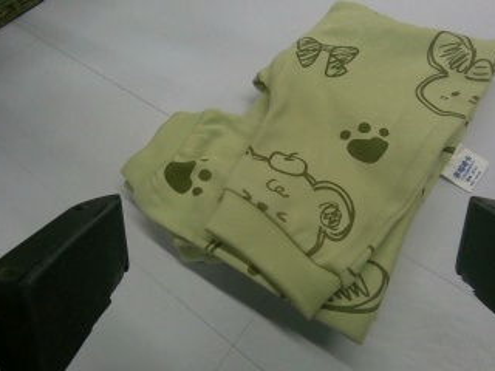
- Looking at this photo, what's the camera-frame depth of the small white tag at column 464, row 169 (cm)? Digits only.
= 20.8
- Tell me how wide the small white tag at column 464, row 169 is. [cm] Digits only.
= 2.0
